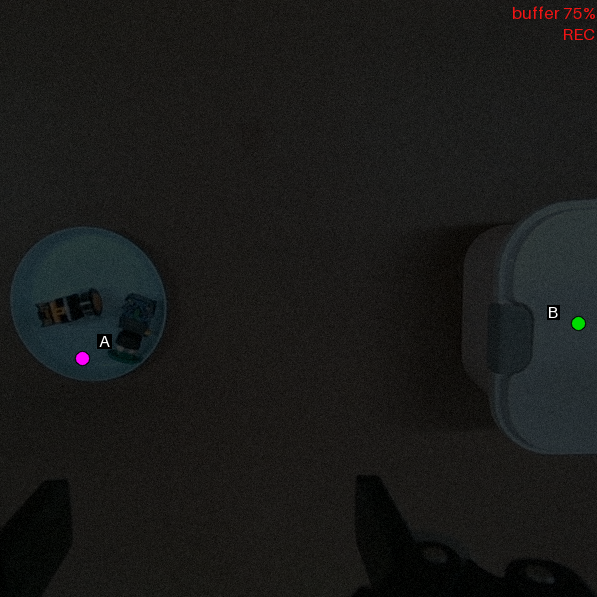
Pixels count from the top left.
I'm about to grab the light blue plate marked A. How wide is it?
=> 7 in
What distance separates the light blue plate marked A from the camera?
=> 23 in
